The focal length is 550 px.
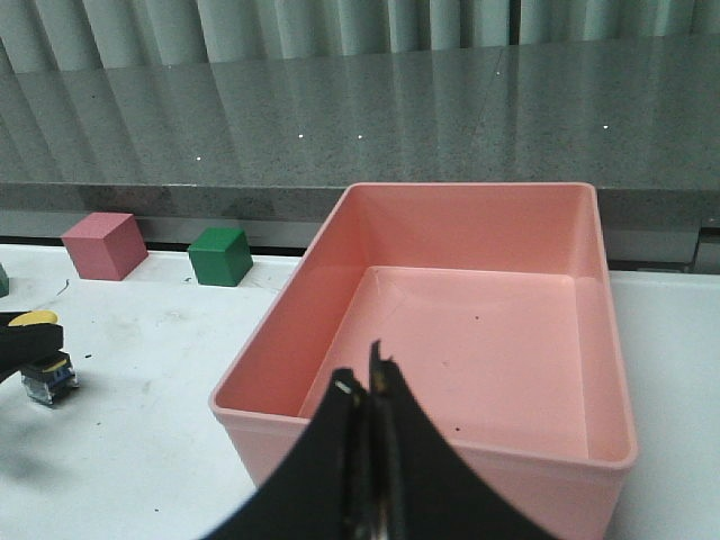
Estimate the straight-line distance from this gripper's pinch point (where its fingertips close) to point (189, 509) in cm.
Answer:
34.3

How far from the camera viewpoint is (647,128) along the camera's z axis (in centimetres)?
63.2

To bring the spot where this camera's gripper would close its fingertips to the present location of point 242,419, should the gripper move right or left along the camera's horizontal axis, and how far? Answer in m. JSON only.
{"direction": "left", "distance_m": 0.071}

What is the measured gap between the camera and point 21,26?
128.2cm

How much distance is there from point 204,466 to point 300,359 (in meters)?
0.109

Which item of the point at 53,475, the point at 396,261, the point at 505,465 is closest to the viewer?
the point at 505,465

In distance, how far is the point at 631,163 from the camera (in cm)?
56.4

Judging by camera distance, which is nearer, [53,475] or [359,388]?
[359,388]

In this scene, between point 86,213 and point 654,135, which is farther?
point 86,213

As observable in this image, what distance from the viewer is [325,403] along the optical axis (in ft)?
0.315

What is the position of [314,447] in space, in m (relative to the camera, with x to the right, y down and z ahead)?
(-0.006, 0.028, 0.082)

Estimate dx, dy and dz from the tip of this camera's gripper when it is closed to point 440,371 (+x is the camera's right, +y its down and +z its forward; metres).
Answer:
(0.069, 0.066, 0.359)

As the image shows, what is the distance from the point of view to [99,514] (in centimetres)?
40.6

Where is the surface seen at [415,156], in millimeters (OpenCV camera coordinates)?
(69, -116, 644)

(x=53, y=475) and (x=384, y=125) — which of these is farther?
(x=384, y=125)

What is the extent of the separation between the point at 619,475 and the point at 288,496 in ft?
0.846

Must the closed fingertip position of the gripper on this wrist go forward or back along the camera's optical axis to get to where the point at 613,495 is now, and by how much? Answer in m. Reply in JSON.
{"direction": "forward", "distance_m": 0.170}

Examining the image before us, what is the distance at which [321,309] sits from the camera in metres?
0.499

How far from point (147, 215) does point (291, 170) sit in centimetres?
19.6

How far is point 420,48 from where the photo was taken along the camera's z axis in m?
1.134

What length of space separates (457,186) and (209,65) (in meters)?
0.774

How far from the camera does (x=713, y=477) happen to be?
14.59 inches

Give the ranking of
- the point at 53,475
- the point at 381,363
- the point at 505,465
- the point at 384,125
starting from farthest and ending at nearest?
the point at 384,125 → the point at 53,475 → the point at 505,465 → the point at 381,363

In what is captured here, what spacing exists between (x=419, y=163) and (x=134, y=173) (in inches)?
14.13

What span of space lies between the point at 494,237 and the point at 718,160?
0.748 ft

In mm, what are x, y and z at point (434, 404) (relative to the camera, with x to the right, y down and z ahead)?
(63, 119, 447)

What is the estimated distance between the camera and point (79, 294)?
0.659 metres
